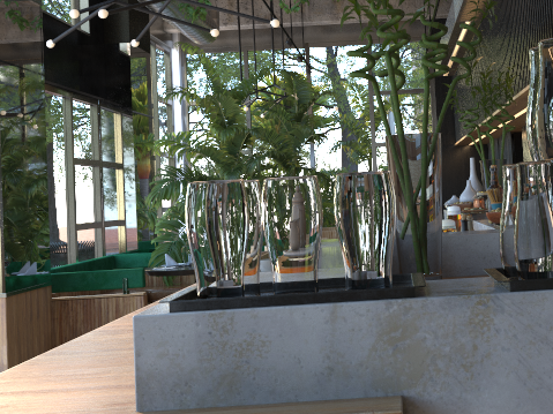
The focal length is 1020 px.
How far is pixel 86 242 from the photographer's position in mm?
11690

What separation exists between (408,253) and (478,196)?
371 centimetres

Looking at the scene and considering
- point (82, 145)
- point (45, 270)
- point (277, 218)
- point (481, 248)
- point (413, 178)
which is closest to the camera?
point (277, 218)

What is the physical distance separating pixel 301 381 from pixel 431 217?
1.92m

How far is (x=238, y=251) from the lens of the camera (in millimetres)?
1724

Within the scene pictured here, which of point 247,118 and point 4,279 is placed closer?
point 4,279

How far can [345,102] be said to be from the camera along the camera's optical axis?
16067 millimetres

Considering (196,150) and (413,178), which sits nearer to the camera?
(413,178)

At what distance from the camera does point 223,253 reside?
171 cm

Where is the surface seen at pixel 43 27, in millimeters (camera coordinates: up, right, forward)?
(1731, -2209, 10069)

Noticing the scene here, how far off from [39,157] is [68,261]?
2309 millimetres

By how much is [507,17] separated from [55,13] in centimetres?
486

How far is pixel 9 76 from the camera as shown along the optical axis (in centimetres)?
836

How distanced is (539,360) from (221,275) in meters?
0.53

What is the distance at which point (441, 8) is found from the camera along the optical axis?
15.0 metres

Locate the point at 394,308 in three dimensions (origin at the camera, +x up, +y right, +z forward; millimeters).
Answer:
(-162, 189, 1646)

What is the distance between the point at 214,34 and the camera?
7.73 meters

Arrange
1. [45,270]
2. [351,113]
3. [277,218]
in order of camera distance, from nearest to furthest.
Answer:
[277,218] → [45,270] → [351,113]

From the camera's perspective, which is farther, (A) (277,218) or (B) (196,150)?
(B) (196,150)

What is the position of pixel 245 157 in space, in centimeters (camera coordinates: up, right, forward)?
(58, -35, 1206)

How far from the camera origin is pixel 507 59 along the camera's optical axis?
27.0ft

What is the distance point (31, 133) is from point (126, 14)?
12.1ft

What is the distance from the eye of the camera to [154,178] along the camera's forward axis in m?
12.2
